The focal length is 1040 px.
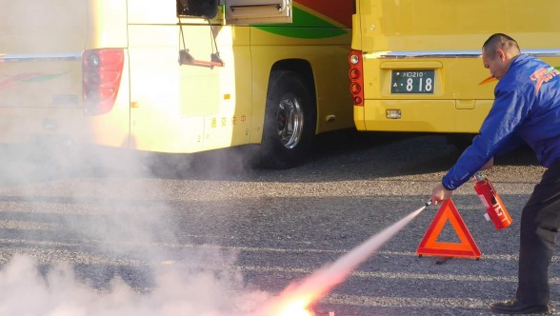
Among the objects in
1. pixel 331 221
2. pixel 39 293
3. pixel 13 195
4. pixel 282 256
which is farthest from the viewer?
pixel 13 195

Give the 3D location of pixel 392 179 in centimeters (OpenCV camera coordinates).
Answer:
(114, 22, 1045)

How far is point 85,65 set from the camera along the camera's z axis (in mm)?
8609

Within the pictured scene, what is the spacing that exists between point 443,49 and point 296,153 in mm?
2221

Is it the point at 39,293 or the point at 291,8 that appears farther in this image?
the point at 291,8

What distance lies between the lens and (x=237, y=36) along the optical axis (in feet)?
33.8

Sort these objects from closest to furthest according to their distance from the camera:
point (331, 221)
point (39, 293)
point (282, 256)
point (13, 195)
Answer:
1. point (39, 293)
2. point (282, 256)
3. point (331, 221)
4. point (13, 195)

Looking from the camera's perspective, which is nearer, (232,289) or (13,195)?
(232,289)

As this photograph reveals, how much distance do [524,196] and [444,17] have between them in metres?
2.00

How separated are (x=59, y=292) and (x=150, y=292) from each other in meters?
0.50

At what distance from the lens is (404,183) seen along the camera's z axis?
1020cm

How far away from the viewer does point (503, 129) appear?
5212 mm

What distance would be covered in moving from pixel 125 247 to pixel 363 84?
3.92 m

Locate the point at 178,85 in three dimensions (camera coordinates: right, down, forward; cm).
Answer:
(-91, -66, 947)

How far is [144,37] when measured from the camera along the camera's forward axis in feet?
29.5

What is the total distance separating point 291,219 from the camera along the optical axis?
8.36 m

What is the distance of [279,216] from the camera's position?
8.50 metres

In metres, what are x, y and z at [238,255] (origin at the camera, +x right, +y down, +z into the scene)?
(-0.28, 0.66, 7.05)

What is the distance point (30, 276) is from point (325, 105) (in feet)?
19.6

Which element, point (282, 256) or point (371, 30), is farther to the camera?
point (371, 30)

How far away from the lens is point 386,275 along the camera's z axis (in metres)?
6.41

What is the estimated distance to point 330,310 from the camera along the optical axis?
222 inches

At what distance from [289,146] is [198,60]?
2.03 m
